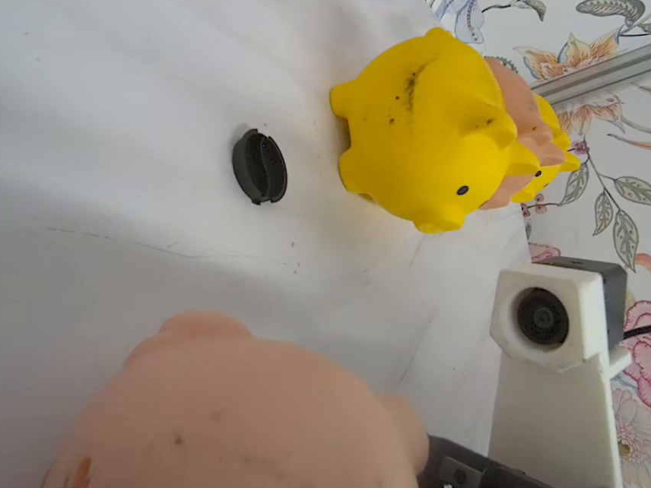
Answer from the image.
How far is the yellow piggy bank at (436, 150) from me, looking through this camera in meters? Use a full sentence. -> Relative to the camera, the yellow piggy bank at (436, 150) sits at a depth of 0.288 m.
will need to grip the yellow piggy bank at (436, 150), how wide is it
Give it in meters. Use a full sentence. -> Edge to edge, the yellow piggy bank at (436, 150) spans 0.106 m.
